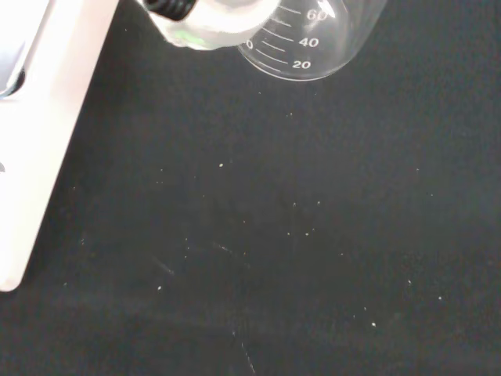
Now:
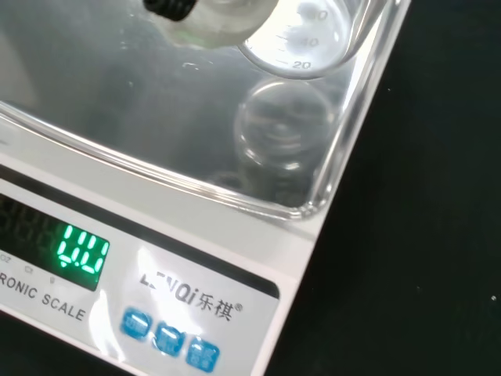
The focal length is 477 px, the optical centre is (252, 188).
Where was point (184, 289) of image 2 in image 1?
out of view
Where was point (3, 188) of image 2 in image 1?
out of view
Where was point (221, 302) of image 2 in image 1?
out of view
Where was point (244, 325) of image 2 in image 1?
out of view
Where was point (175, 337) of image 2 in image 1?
out of view
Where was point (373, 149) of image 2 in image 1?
[115, 74]
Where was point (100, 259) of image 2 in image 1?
out of view
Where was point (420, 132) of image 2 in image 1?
[152, 56]
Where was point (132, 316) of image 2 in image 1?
out of view
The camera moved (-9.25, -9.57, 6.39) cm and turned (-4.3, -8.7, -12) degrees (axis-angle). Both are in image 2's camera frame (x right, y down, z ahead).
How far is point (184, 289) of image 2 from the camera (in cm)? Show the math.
Match in image 1: out of view, so can't triangulate
Estimated depth ≈ 20.7 cm
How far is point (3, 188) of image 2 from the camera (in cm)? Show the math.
Match in image 1: out of view, so can't triangulate
Estimated depth ≈ 21.7 cm
